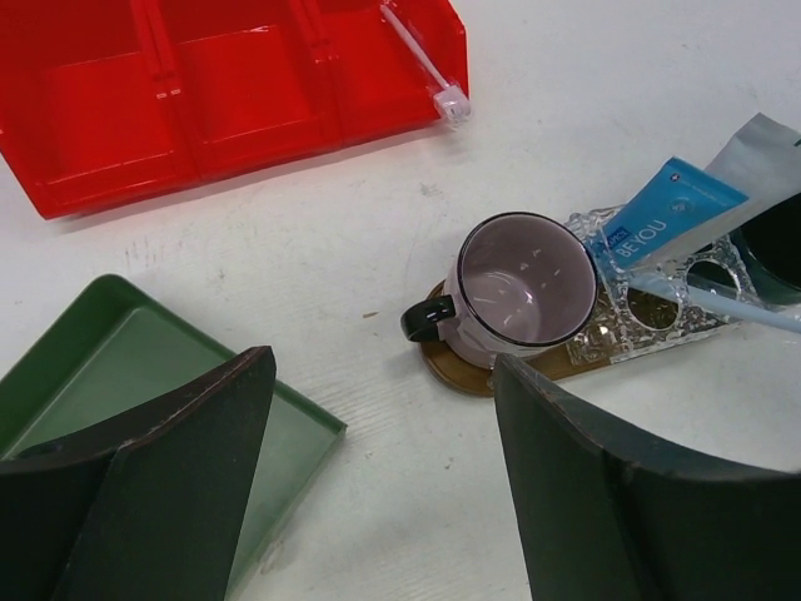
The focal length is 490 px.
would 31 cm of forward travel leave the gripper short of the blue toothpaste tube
No
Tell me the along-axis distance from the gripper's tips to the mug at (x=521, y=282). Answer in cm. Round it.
17 cm
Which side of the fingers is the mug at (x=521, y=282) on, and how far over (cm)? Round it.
Right: 10 cm
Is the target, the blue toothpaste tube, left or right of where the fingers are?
Right
